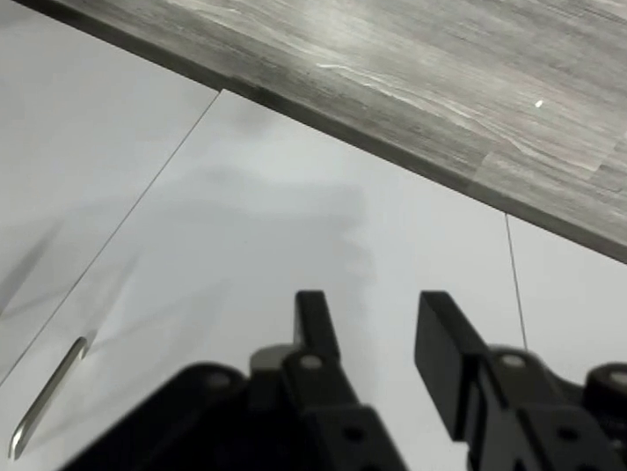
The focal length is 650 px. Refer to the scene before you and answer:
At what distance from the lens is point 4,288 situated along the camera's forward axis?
540mm

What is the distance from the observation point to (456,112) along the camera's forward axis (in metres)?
1.049

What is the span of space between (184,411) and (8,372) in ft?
1.428

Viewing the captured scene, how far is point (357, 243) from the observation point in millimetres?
814

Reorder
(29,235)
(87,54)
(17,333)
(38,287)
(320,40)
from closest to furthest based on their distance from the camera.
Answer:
1. (17,333)
2. (38,287)
3. (29,235)
4. (87,54)
5. (320,40)

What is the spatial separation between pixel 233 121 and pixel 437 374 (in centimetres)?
82.2

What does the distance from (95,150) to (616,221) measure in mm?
837

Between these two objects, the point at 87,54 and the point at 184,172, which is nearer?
the point at 184,172

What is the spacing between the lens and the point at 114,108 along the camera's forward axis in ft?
2.770

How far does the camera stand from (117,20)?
1.045 meters

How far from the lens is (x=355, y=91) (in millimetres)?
1048

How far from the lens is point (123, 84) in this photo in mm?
906

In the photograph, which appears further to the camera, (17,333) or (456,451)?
(456,451)

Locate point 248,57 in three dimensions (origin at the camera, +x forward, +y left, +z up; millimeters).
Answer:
(1044, 106, 285)

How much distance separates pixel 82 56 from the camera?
3.033ft

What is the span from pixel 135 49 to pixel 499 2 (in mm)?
556

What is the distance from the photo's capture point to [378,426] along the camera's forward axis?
0.100 m

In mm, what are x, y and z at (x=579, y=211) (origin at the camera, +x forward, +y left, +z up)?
(1113, -434, 38)

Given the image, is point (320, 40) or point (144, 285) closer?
point (144, 285)

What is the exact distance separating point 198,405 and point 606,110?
1.040 meters

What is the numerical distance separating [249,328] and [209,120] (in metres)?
0.400

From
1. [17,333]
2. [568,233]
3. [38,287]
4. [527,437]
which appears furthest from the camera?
[568,233]

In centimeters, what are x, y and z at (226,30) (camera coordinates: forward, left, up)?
(102.5, 13.9, 32.3)
